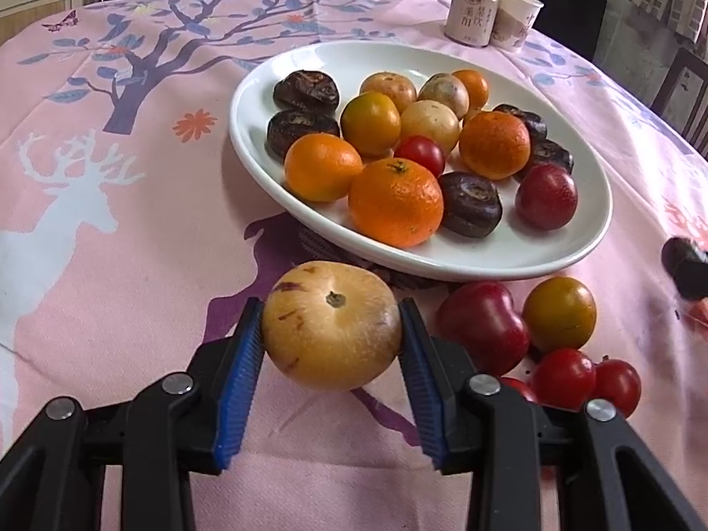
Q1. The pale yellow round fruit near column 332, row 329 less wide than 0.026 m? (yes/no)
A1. No

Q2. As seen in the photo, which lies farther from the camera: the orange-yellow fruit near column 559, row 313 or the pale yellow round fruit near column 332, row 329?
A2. orange-yellow fruit

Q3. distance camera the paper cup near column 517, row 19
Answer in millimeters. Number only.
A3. 465

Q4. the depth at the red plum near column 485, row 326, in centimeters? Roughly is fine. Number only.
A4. 14

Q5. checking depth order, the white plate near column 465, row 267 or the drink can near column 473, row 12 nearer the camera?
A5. white plate

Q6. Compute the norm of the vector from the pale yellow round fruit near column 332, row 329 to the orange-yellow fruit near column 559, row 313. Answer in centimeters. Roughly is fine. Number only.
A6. 11

